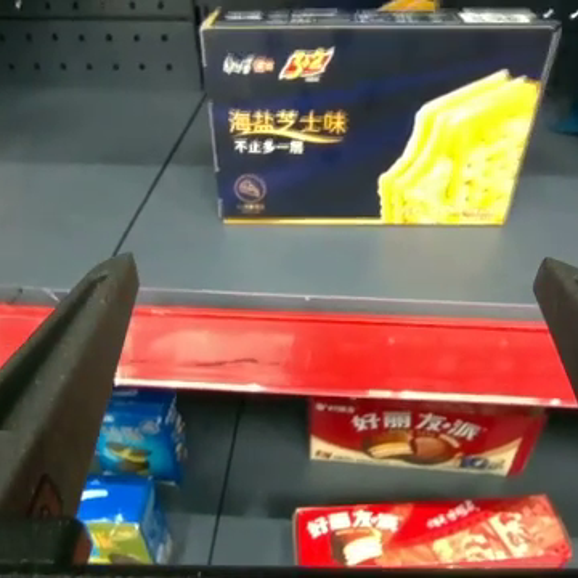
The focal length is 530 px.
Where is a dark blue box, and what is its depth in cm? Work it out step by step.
Location: (378, 119)
Opposite edges: (210, 113), (537, 116)
Apparent size = sqrt((537 - 210)^2 + (116 - 113)^2) = 327 px
Actual size ≈ 17.3 cm
Distance = focal length * actual size / apparent size = 530 * 17.3 / 327 = 28.0 cm
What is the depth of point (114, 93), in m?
0.485
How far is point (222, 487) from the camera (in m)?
0.632
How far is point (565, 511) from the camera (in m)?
0.608
